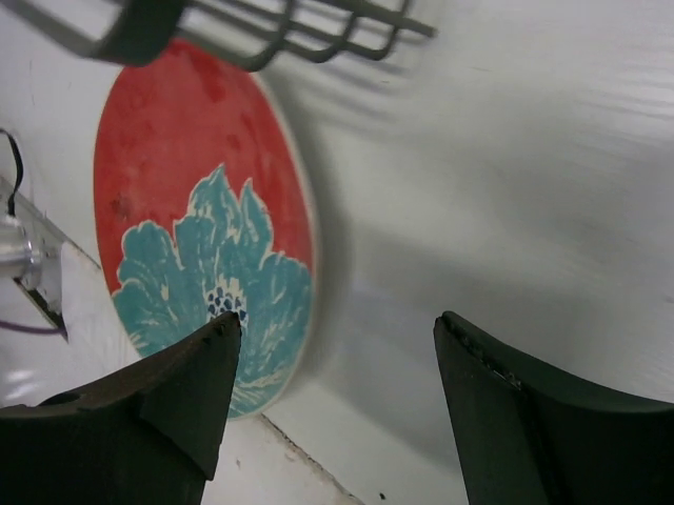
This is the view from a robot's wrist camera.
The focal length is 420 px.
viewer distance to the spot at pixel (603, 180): 11.9 centimetres
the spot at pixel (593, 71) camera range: 11.7 centimetres
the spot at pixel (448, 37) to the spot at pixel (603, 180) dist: 7.0 centimetres
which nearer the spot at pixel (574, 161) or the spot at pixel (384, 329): the spot at pixel (574, 161)
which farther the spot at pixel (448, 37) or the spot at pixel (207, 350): the spot at pixel (448, 37)
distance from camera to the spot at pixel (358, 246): 17.8 centimetres
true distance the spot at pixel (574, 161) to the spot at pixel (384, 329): 9.6 centimetres
